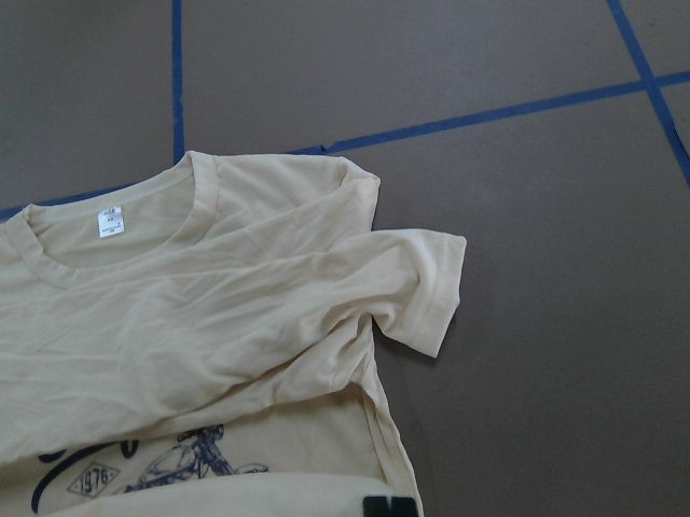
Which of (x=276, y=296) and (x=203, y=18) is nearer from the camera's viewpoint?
(x=276, y=296)

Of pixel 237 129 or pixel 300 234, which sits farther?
pixel 237 129

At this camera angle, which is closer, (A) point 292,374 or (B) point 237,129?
(A) point 292,374

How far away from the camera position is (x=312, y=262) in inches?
15.00

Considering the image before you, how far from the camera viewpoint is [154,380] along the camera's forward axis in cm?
36.5

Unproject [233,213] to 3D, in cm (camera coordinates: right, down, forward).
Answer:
(-9.0, -3.4, 39.8)

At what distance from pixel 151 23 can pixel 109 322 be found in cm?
31.4

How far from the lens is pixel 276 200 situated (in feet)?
1.310

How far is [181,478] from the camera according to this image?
33.8 centimetres

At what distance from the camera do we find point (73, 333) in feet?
1.269

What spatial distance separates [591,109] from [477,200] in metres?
0.120

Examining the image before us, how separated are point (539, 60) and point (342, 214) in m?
0.215

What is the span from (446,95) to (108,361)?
13.52 inches

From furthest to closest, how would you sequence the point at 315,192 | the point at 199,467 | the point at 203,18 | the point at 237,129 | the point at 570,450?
1. the point at 203,18
2. the point at 237,129
3. the point at 315,192
4. the point at 199,467
5. the point at 570,450

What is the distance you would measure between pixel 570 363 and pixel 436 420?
0.318 ft

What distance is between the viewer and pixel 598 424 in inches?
12.37

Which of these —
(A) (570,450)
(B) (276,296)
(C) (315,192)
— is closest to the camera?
(A) (570,450)

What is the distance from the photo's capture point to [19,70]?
20.13 inches

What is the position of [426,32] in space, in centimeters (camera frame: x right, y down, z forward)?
(7.2, -20.2, 44.9)

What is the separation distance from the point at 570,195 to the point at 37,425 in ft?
1.405

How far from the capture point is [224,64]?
470mm

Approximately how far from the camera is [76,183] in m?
0.447

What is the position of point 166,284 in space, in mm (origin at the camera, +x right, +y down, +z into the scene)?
(-141, 22, 391)
